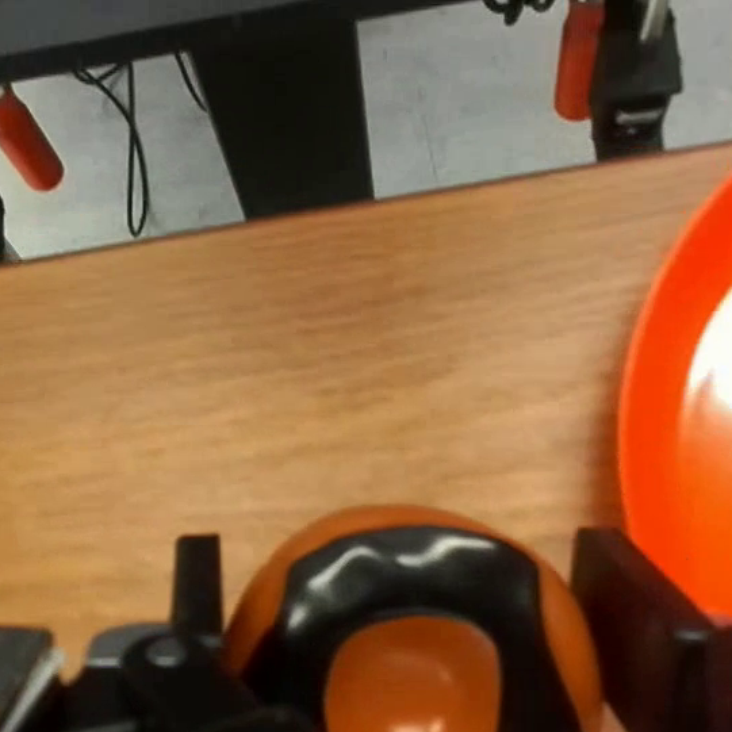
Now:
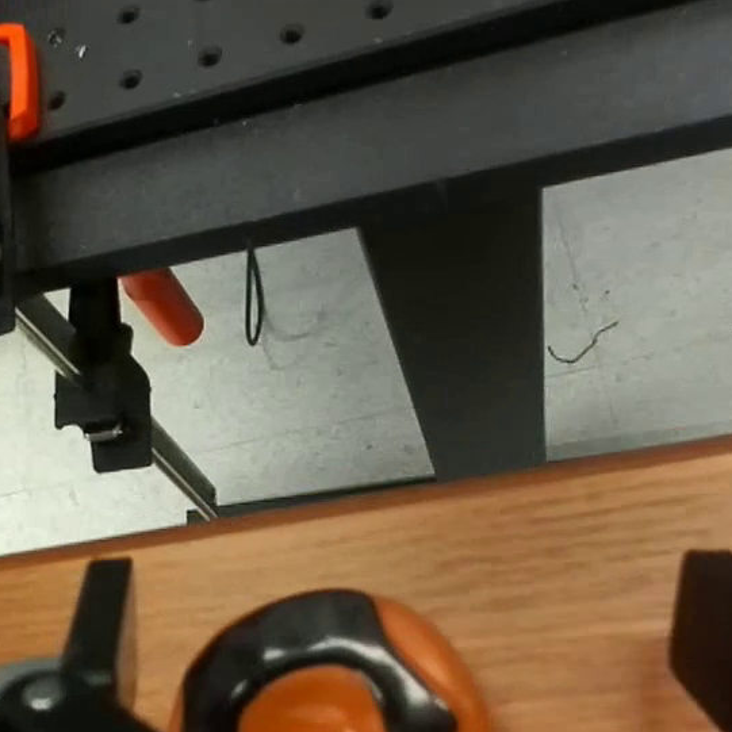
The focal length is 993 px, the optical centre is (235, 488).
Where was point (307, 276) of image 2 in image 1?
[191, 175]
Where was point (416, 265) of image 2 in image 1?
[249, 121]
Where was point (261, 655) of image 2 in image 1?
moved
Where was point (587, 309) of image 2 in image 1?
hidden
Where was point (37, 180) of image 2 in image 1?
out of view
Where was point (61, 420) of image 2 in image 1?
out of view
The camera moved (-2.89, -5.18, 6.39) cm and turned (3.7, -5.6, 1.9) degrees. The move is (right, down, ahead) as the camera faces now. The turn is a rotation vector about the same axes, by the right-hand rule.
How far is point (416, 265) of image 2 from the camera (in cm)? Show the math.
Match in image 1: (249, 121)
Lens distortion: small
Without the rotation = (249, 121) rotated by (-3.7, 5.6, -1.9) degrees = (334, 189)
Parallax in x = 334 - 416 = -82 px
Pixels from centre = 334 - 235 = 99 px
Depth = (focal length * move right - pixels from centre * move ahead) / parallax = (993 * (-2.89) - 99 * 6.39) / (-82) = (-2869.77 - 632.61) / (-82) = -3502.38 / (-82) = 42.7 cm
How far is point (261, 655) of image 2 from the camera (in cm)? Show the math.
Match in image 1: it moved, so can't triangulate
Depth by eye ≈ 16.9 cm
